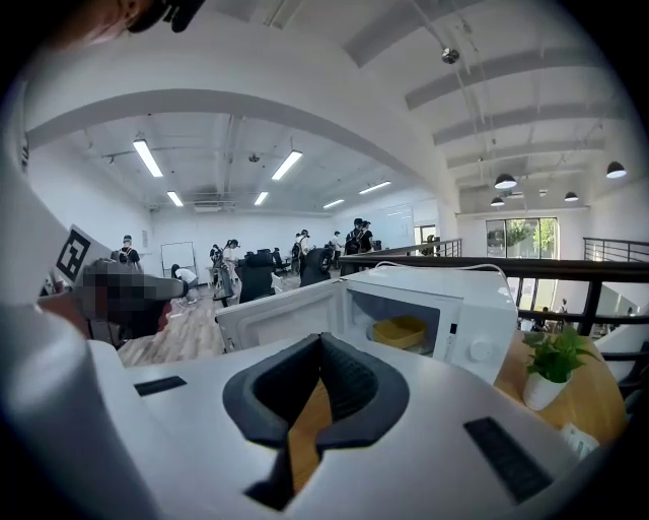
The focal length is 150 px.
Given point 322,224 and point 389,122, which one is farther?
point 322,224

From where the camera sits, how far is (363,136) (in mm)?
1292

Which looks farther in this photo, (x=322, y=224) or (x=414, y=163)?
(x=322, y=224)

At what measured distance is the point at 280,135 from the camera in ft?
9.036

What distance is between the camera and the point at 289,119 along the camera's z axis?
38.60 inches

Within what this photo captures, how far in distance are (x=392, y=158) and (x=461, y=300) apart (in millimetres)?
2080

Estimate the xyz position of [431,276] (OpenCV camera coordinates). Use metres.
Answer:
(0.307, 0.056, 0.379)

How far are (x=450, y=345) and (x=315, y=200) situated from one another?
602.6 centimetres

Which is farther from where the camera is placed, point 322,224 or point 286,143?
point 322,224

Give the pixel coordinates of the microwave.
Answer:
(436, 310)

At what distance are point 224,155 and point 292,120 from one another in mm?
2983

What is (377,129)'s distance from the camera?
1.454 meters

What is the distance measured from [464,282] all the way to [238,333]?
0.524m

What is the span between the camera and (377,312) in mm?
604

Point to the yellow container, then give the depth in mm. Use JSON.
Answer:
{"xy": [401, 330], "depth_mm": 477}

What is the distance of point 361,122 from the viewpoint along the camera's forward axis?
128.4cm

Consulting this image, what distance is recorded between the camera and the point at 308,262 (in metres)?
1.109

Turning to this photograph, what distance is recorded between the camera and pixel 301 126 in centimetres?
108.5

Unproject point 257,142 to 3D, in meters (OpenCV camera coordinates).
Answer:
(-1.465, -2.542, 2.800)
